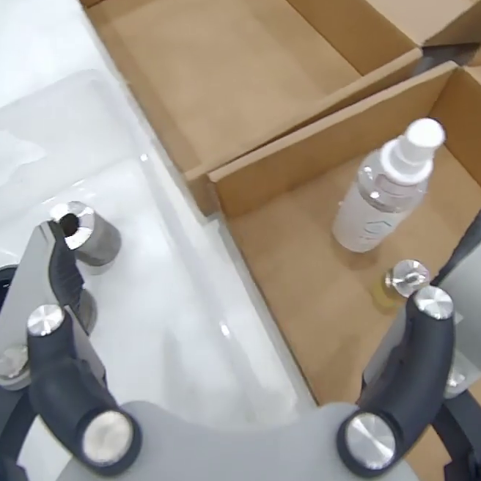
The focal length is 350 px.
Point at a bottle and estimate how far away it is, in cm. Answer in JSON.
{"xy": [388, 187], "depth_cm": 18.3}
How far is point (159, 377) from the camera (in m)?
0.25
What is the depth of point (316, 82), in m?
0.34
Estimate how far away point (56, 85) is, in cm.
24.1
